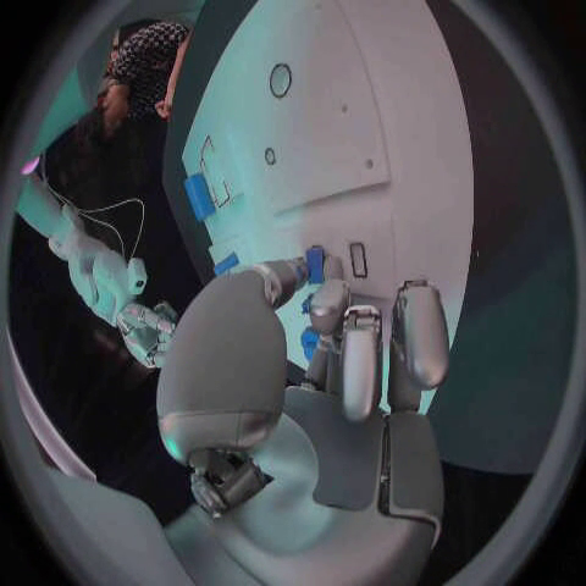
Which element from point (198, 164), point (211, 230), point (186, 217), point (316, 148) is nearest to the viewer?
point (316, 148)

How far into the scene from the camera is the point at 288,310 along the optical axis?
239 mm

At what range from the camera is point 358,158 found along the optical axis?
83mm

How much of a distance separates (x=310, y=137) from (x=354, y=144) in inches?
1.25

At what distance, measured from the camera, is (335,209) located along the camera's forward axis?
0.378ft

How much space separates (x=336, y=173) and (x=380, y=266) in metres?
0.06

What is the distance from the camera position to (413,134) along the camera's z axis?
0.203 feet

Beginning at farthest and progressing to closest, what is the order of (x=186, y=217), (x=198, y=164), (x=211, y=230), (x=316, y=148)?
(x=186, y=217) > (x=211, y=230) > (x=198, y=164) > (x=316, y=148)

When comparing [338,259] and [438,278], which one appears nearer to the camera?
[438,278]

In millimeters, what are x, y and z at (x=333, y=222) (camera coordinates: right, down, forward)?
(29, -43, 120)

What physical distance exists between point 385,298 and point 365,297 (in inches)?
0.67

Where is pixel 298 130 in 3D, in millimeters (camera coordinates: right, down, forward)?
(2, -93, 96)

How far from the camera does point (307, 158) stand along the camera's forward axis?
103 mm

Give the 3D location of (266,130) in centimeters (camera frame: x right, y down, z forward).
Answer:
(-2.3, -10.8, 11.1)

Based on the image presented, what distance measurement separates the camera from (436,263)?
0.08 meters

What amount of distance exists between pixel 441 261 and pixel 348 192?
7.3cm

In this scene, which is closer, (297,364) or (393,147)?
(393,147)

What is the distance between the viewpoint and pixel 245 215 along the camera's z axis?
0.19m

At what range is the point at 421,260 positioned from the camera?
90 millimetres

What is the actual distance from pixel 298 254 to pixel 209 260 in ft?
1.14

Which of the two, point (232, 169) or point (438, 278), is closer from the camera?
point (438, 278)

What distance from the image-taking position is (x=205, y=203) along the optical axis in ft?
0.72

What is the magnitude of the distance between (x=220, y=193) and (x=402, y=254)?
0.635ft
